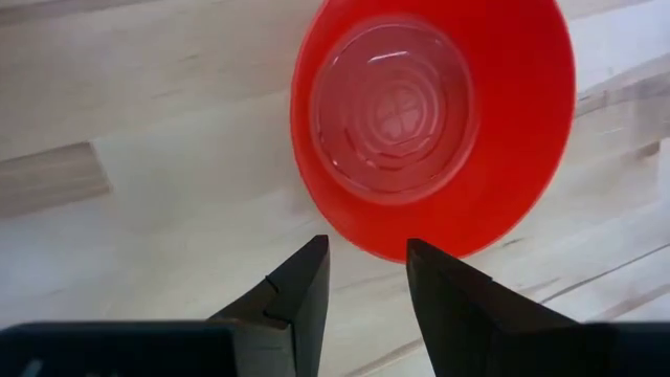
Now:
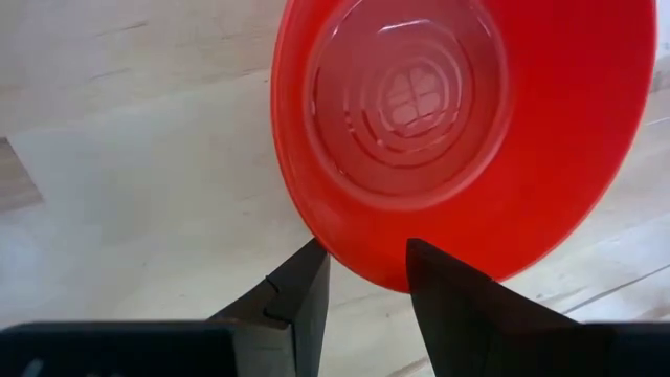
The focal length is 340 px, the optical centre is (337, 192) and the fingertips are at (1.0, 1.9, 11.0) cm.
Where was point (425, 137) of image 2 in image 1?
[413, 143]
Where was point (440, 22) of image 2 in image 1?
[415, 53]
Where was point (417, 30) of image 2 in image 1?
[398, 60]
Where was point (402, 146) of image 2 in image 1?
[392, 151]
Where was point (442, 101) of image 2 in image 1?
[425, 114]
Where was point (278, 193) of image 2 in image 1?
[295, 188]
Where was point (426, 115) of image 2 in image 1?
[410, 126]
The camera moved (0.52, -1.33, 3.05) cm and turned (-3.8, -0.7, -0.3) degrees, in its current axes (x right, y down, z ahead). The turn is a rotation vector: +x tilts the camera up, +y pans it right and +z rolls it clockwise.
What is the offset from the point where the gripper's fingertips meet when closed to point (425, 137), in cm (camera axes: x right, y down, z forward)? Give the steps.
In image 1: (413, 143)
Lens distortion: small
Without the rotation = (413, 143) rotated by (3.8, 0.7, 0.3) degrees = (419, 120)
Shift in y = 120 − 137 = -17 px
Pixels from centre = 120 − 192 = -72 px
Depth = (focal length × move down − pixels from centre × move ahead) ÷ shift = (340 × (-1.33) − (-72) × 3.05) ÷ (-17) = (-452.2 − (-219.6)) ÷ (-17) = -232.6 ÷ (-17) = 13.7 cm
Right of the camera = (x − centre x) × depth ÷ focal length = (425 − 337) × 13.7 ÷ 340 = 3.5 cm
Down from the camera = (y − centre y) × depth ÷ focal length = (137 − 192) × 13.7 ÷ 340 = -2.2 cm
Offset = (right, down, depth) − fingertips = (3.5, -2.2, 13.7) − (1.0, 1.9, 11.0) = (2.5, -4.1, 2.7) cm
Between the fingers? no
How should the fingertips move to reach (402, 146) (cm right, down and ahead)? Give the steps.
In image 1: (392, 151)
Lens distortion: small
Without the rotation = (392, 151) rotated by (3.8, 0.7, 0.3) degrees = (397, 128)
Shift in y = 128 − 146 = -18 px
Pixels from centre = 128 − 192 = -64 px
Depth = (focal length × move down − pixels from centre × move ahead) ÷ shift = (340 × (-1.33) − (-64) × 3.05) ÷ (-18) = (-452.2 − (-195.2)) ÷ (-18) = -257 ÷ (-18) = 14.3 cm
Right of the camera = (x − centre x) × depth ÷ focal length = (402 − 337) × 14.3 ÷ 340 = 2.7 cm
Down from the camera = (y − centre y) × depth ÷ focal length = (146 − 192) × 14.3 ÷ 340 = -1.9 cm
Offset = (right, down, depth) − fingertips = (2.7, -1.9, 14.3) − (1.0, 1.9, 11.0) = (1.7, -3.8, 3.3) cm
Between the fingers? no
